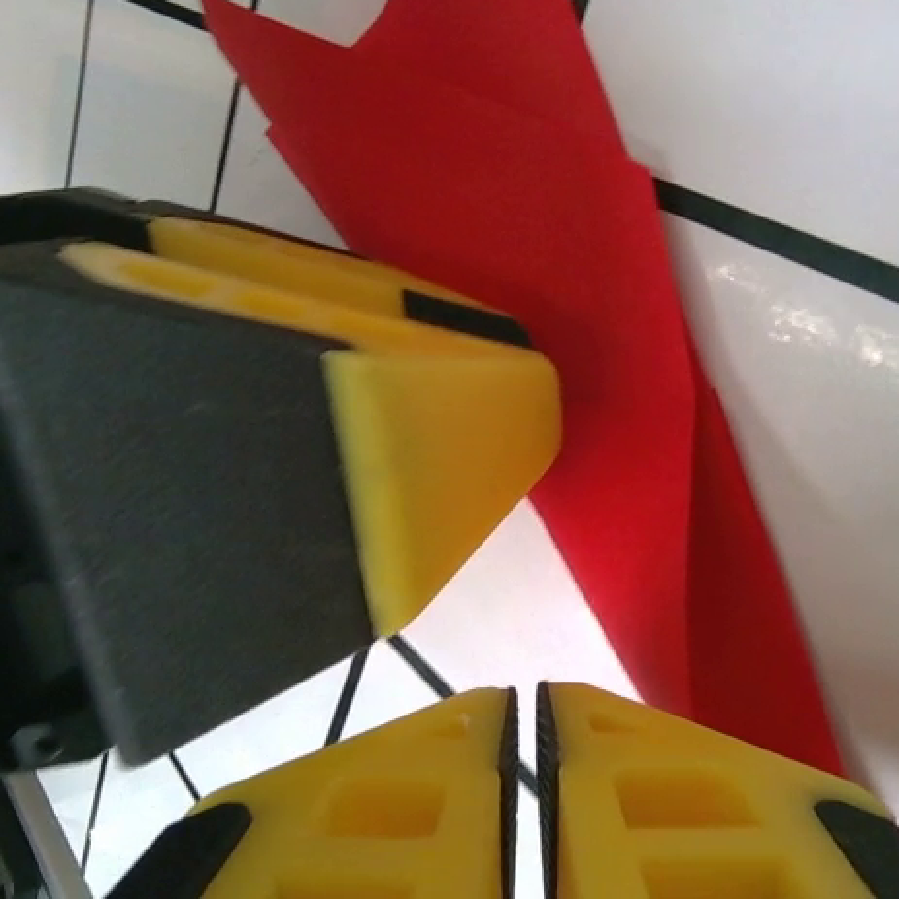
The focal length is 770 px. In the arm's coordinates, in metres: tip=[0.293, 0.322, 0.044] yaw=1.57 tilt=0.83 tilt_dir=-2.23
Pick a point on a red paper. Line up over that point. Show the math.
Red paper: pixel (455, 140)
Where the gripper would land: (659, 667)
Offset right in the picture ≈ -0.037 m
Offset up in the picture ≈ 0.090 m
Picture right, in the arm's axes = (cos(yaw), sin(yaw)) = (cos(1.57), sin(1.57)) = (0.001, 1.000)
Picture up, in the arm's axes = (-sin(yaw), cos(yaw)) = (-1.000, 0.001)
Move = offset right × picture right + offset up × picture up = -0.037 × (0.001, 1.000) + 0.090 × (-1.000, 0.001) = (-0.090, -0.037) m
Goal = tip + move = (0.293, 0.322) + (-0.090, -0.037) = (0.203, 0.285) m
Distance to move = √((-0.090)² + (-0.037)²) = 0.097 m
Lined up to begin with (within 0.02 m)? 0.097 ≥ 0.02, so no
